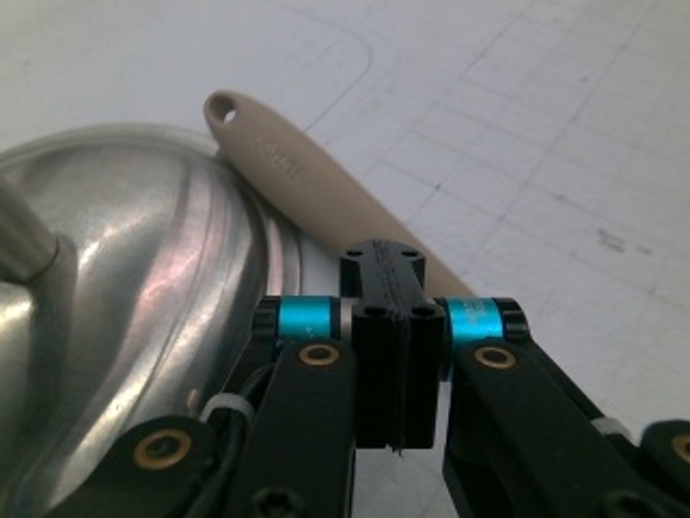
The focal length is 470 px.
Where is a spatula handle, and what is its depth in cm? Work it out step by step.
Position in the image: (294, 180)
Opposite edges: (308, 232), (353, 180)
Span in the image = sqrt((353 - 308)**2 + (232 - 180)**2) = 69 px
True span ~ 2.1 cm
Depth = focal length * true span / span in the image = 470 * 2.1 / 69 = 14.3 cm
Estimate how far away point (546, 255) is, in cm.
14.3
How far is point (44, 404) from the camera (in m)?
0.116
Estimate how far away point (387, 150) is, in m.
0.173
